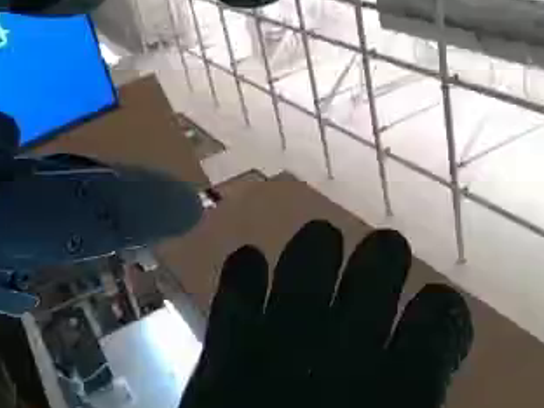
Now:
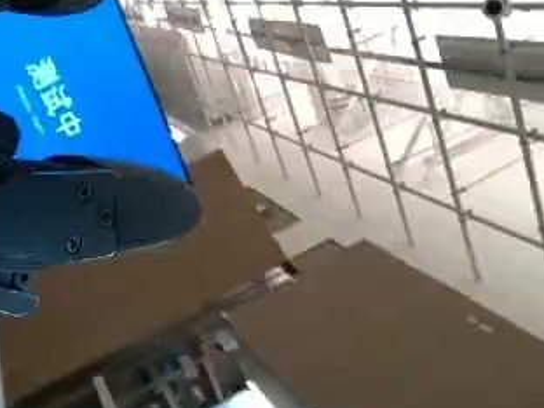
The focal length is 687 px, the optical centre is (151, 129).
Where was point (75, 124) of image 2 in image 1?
[2, 36]
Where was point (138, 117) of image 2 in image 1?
[68, 34]
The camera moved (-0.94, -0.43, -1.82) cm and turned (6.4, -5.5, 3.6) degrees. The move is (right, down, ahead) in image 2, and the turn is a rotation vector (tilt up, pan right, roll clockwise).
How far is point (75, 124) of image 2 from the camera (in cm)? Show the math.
Match in image 1: (2, 36)
Lens distortion: small
Without the rotation = (2, 36) rotated by (-6.4, 5.5, -3.6) degrees = (68, 121)
Parallax in x = 68 - 75 = -7 px, too small to triangulate
Depth by eye ~ 112.8 cm
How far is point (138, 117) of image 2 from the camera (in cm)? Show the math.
Match in image 1: (68, 34)
Lens distortion: small
Without the rotation = (68, 34) rotated by (-6.4, 5.5, -3.6) degrees = (131, 115)
Parallax in x = 131 - 138 = -7 px, too small to triangulate
Depth by eye ~ 114.6 cm
